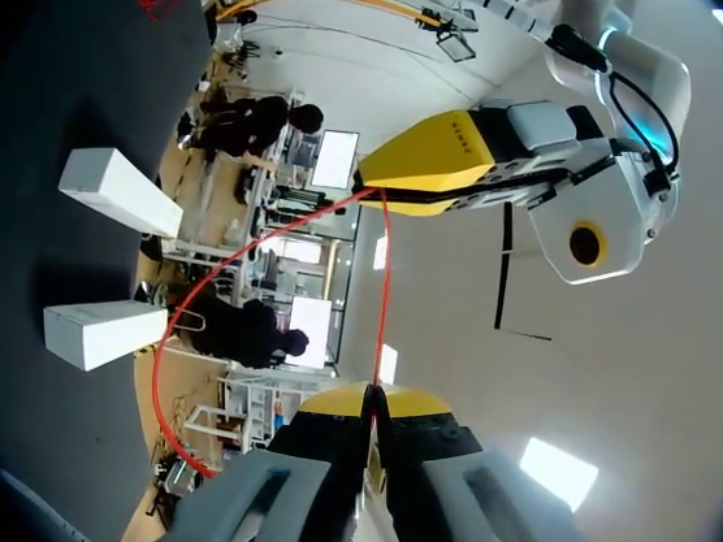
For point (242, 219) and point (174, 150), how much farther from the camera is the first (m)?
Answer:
approx. 2.74 meters
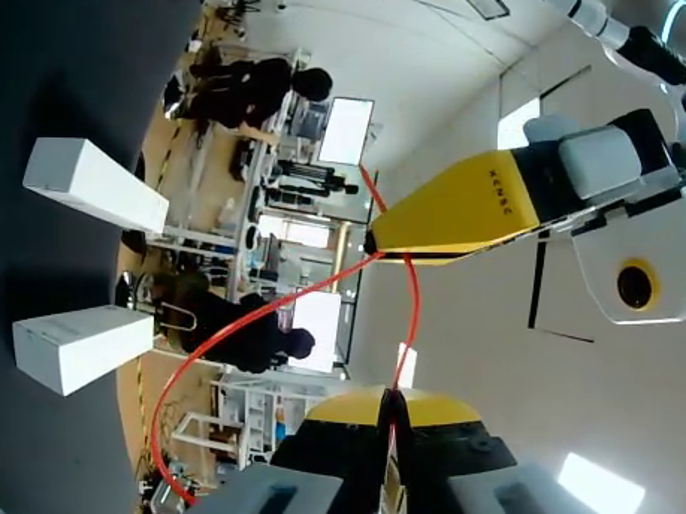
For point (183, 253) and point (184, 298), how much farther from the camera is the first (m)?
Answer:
approx. 1.03 meters
